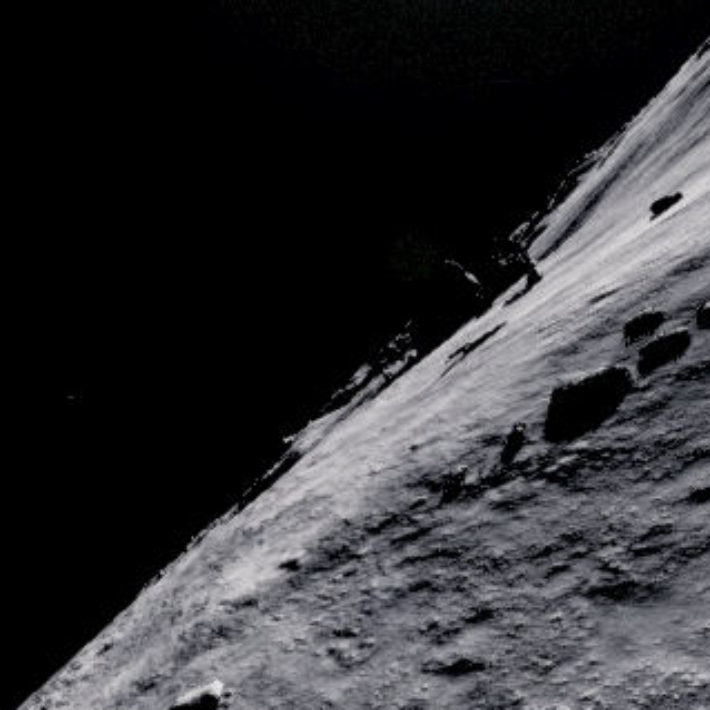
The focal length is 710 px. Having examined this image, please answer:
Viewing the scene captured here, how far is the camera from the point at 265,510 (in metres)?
30.7

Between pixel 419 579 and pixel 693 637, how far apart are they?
5.94 metres

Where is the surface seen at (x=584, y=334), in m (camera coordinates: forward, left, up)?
(19.19, -6.34, 0.47)

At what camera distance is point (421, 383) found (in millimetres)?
40268

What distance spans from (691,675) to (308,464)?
110ft

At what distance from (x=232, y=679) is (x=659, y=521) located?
871 cm

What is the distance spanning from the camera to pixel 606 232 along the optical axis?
6226 centimetres

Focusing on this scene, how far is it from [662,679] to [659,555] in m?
2.17

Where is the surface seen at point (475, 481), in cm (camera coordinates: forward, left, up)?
(1538, -270, -286)

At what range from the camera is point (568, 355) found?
18.6 m

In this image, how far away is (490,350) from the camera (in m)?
28.9

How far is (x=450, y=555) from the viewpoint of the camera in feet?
42.0

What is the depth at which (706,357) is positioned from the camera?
13.3 m

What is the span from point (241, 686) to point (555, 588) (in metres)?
6.59

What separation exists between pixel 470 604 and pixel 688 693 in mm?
4378

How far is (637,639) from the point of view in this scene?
794cm

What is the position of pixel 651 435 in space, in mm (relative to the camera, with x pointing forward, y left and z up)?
(12116, -5240, -1455)

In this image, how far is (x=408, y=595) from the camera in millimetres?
12435
